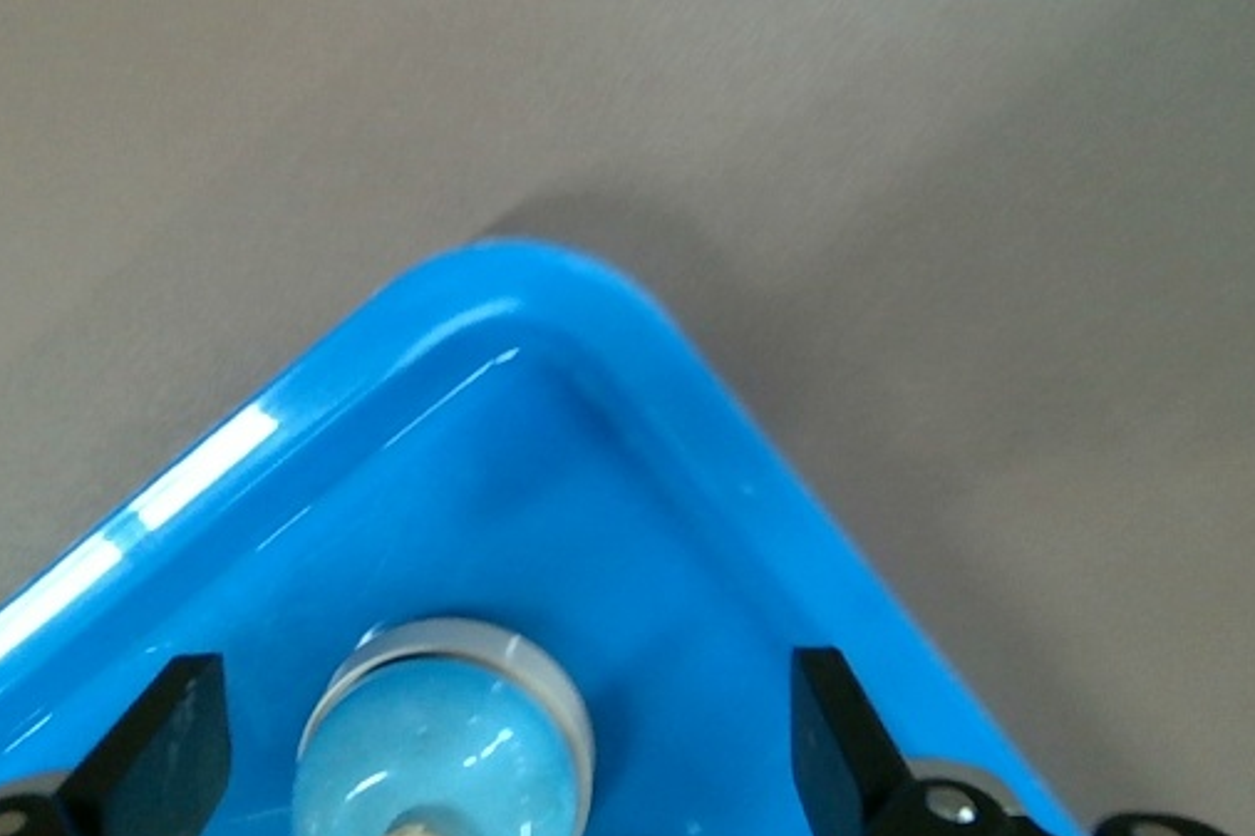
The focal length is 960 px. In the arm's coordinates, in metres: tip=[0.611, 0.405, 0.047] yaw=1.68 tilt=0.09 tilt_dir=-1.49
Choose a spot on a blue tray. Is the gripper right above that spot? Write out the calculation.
Blue tray: at (507, 450)
Where the gripper would land: (539, 565)
Gap right in the image ≈ -0.006 m
Gap up in the image ≈ 0.027 m
Image right, in the arm's axes = (cos(yaw), sin(yaw)) = (cos(1.68), sin(1.68)) = (-0.109, 0.994)
Image up, in the arm's axes = (-sin(yaw), cos(yaw)) = (-0.994, -0.109)
Move = gap right × image right + gap up × image up = -0.006 × (-0.109, 0.994) + 0.027 × (-0.994, -0.109) = (-0.026, -0.009) m
Goal = tip + move = (0.611, 0.405) + (-0.026, -0.009) = (0.585, 0.396) m
Length of the move = √((-0.026)² + (-0.009)²) = 0.028 m
Lined up (within 0.02 m)? 0.028 ≥ 0.02, so no
